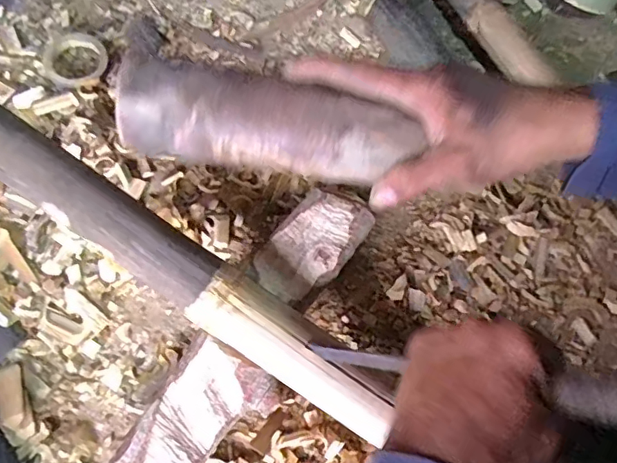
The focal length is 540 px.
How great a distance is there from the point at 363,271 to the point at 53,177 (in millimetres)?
309

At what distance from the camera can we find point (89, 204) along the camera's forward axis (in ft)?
1.520

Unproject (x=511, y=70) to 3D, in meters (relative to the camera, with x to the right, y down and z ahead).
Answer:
(0.235, -0.186, 0.623)

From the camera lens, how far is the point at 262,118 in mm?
346

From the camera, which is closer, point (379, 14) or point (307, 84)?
point (307, 84)

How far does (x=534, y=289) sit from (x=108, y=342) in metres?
0.439

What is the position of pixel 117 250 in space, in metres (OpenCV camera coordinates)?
(-0.163, 0.016, 0.463)

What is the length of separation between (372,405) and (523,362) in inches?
6.51

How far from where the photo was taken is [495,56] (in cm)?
63.3

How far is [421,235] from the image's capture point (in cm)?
58.2

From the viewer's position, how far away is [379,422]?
444mm

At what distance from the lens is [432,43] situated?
1.980 ft

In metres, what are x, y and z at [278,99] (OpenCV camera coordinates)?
(-0.020, -0.085, 0.347)

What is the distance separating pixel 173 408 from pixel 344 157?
0.893 ft

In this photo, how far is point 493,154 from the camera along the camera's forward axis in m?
0.330

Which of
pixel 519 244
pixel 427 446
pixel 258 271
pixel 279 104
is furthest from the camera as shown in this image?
pixel 519 244

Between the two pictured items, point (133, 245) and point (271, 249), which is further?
point (271, 249)

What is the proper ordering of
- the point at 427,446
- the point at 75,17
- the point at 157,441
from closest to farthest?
the point at 427,446
the point at 157,441
the point at 75,17

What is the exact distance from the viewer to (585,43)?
67.2 centimetres

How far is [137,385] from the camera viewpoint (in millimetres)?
531

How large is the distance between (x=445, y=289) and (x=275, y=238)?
182 mm

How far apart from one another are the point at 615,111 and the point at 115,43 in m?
0.580

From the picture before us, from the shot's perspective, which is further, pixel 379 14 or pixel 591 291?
pixel 379 14
